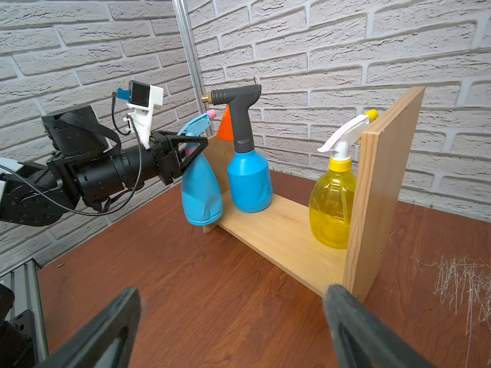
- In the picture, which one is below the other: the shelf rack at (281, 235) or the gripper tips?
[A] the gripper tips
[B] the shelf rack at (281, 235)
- A
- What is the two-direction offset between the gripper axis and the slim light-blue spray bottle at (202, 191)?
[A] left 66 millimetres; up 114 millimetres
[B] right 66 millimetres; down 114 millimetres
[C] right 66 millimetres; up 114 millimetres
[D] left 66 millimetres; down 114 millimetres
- D
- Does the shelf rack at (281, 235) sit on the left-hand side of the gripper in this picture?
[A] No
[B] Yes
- A
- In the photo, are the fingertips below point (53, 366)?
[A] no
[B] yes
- A
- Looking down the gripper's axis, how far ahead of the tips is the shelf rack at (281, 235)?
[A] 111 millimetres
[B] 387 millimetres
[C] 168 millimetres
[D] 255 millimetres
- D
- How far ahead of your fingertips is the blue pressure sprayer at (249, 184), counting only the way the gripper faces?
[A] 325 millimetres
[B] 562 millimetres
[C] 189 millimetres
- A
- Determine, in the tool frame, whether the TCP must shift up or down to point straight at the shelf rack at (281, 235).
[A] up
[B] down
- B
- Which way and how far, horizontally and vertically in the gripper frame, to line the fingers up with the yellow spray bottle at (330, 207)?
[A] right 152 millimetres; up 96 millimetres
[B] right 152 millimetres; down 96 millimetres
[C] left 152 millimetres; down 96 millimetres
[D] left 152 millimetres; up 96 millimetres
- B
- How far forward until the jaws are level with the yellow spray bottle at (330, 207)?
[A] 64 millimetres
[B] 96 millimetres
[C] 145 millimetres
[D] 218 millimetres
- D
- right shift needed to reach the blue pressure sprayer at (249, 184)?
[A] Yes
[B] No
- A
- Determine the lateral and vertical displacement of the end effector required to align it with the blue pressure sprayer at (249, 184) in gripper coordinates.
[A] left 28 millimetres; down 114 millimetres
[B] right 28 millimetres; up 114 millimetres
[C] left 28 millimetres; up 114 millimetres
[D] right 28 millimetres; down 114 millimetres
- D
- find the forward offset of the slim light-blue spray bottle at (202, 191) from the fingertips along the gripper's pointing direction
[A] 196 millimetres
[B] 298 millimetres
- B
